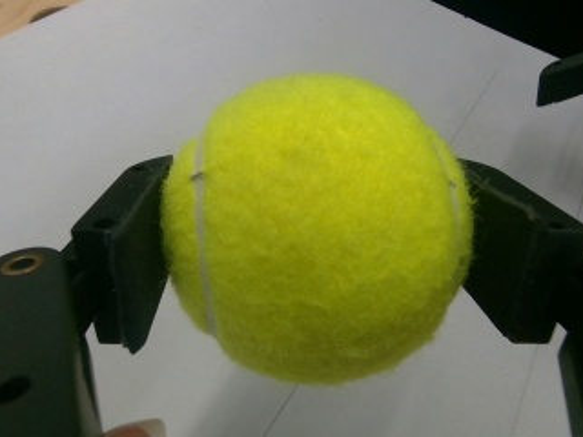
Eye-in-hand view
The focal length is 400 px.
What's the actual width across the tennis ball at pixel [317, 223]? Best guess: 5.2 centimetres.
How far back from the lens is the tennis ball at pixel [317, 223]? That's 5.5 centimetres.
